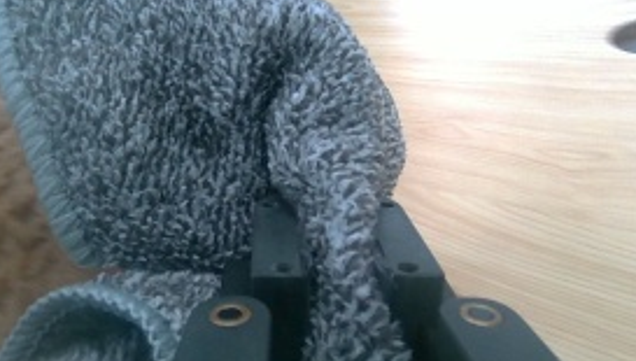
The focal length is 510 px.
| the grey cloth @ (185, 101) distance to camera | 0.104 m |
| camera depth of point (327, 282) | 0.079 m |
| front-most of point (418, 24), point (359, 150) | point (359, 150) |
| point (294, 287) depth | 0.076 m |
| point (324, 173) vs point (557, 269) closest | point (324, 173) |
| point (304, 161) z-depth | 0.093 m |
